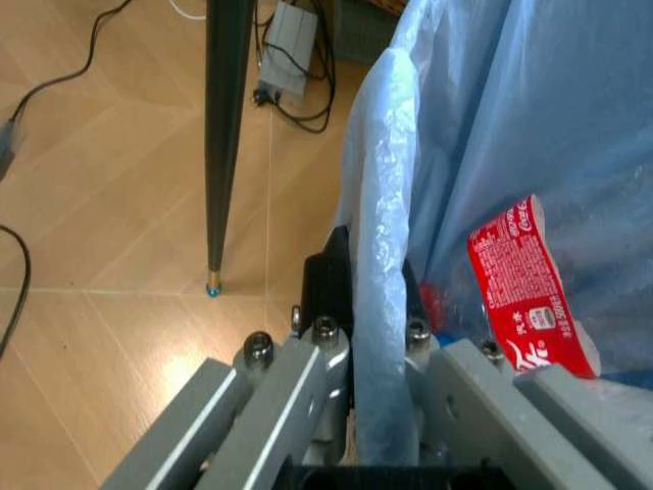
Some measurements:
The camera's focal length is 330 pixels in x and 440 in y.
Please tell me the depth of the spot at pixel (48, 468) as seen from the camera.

24.2 in

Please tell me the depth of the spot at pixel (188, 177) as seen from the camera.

33.3 in

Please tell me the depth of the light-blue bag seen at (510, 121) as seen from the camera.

6.2 in

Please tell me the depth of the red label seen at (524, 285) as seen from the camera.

7.1 in

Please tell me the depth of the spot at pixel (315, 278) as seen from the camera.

4.4 in

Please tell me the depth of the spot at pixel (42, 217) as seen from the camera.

29.3 in

